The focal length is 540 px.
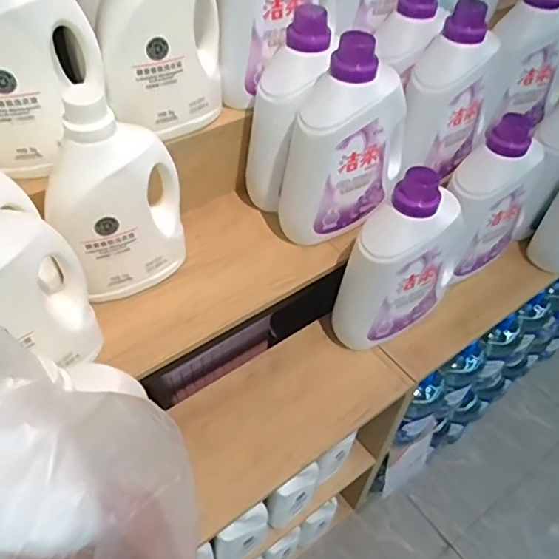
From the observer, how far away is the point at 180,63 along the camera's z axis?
792mm

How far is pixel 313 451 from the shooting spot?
0.871 meters

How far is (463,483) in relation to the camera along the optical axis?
1523 millimetres

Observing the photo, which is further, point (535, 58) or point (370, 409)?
point (535, 58)

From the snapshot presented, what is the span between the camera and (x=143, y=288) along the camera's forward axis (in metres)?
0.828

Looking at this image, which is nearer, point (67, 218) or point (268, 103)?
point (67, 218)

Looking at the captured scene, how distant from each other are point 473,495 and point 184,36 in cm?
137.7

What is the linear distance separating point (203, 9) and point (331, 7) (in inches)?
10.39

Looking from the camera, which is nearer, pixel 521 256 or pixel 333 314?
pixel 333 314

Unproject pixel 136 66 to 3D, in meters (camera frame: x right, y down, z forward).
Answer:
(-0.204, -0.303, 0.770)

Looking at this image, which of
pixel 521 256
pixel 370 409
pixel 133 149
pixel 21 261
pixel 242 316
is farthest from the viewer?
pixel 521 256

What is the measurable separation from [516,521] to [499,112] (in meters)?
1.098

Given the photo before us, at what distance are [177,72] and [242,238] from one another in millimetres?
286

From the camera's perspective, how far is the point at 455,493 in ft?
4.928

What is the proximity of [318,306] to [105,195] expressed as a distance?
406mm

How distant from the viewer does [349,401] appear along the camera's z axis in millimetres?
907

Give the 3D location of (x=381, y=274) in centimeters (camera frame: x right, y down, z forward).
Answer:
(15.4, -0.7, 81.1)

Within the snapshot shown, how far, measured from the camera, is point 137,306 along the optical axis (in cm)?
81.3

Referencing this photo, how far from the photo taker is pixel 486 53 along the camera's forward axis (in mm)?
871

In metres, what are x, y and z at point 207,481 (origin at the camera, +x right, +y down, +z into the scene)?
(-0.107, 0.300, 0.801)

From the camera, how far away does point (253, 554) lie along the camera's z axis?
1.024m

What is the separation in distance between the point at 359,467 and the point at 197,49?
33.50 inches

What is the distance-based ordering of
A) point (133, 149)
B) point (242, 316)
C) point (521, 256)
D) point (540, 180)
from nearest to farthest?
1. point (133, 149)
2. point (242, 316)
3. point (540, 180)
4. point (521, 256)
